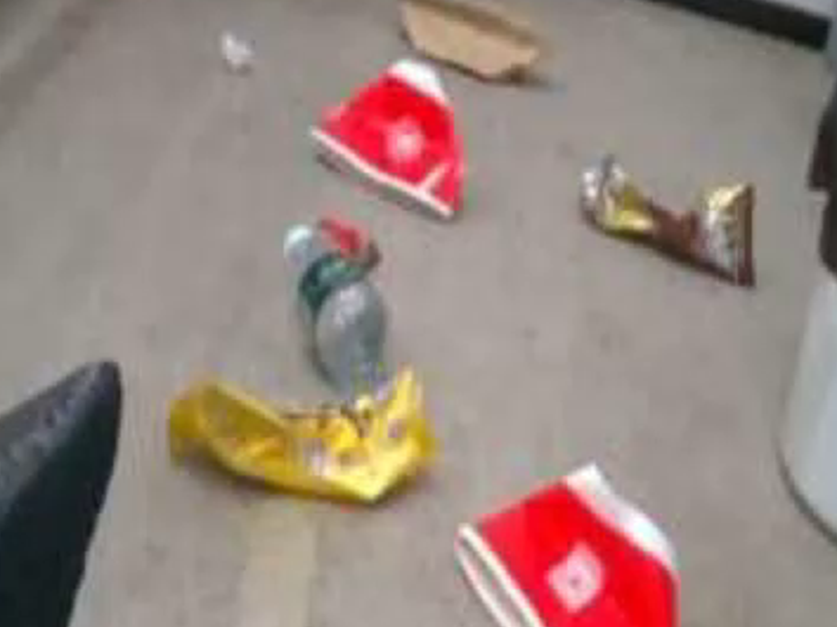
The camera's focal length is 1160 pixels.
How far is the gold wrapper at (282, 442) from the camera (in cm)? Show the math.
Physical size ≈ 17.4 cm
Edges: (174, 449), (431, 433)
Size in the image = √((431 - 174)² + (449 - 433)²) = 257 px
Distance from the camera = focal length · physical size / size in the image = 1160 · 17.4 / 257 = 78.5 cm
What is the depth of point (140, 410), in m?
0.805
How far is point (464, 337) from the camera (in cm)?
98.9
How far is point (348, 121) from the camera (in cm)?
118.2
